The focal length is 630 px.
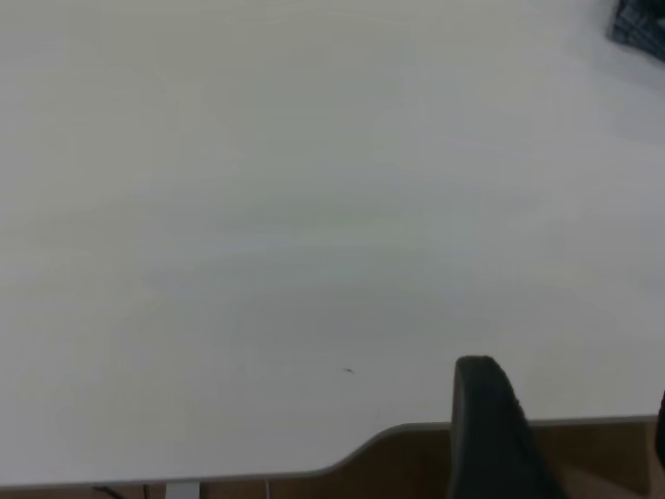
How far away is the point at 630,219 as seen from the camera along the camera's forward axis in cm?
45.2

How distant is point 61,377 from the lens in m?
0.384

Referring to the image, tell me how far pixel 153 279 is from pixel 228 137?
129mm

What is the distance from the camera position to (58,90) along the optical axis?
507 millimetres

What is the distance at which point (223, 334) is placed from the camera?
40.0 cm

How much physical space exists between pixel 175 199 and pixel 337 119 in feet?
0.456

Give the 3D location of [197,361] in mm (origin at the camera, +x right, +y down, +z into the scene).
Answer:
(-86, 64, 390)

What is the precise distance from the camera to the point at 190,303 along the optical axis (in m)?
0.411

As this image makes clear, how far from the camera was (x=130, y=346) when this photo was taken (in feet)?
1.295

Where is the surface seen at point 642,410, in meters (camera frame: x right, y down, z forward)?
(0.179, 0.091, 0.380)

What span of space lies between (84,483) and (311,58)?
358 mm

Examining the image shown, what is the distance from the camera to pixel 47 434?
1.201 ft

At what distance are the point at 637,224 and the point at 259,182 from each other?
10.59 inches

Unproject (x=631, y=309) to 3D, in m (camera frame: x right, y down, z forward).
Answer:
(0.189, 0.034, 0.415)

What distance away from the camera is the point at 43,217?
1.457ft

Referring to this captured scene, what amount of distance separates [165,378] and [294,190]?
0.524 ft

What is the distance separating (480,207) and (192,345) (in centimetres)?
22.0

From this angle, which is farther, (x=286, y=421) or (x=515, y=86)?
(x=515, y=86)

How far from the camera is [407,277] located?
42.4 cm
